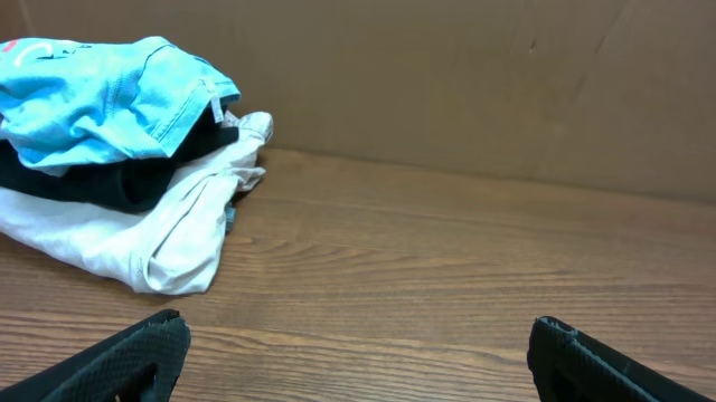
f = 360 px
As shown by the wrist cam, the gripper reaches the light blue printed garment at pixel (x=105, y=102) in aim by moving up.
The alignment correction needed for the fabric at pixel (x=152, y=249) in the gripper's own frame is 6.8 inches to the left and 3.8 inches down.
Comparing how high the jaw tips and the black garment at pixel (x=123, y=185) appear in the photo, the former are lower.
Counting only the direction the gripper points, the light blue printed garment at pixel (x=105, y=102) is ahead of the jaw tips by 8.8 inches.
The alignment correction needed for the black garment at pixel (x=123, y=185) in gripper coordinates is 7.7 inches to the left and 1.9 inches down.
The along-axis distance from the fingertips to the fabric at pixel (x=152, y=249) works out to 7.2 inches.
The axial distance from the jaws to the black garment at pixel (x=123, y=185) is 8.0 inches.
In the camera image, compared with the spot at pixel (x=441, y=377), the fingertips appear higher.
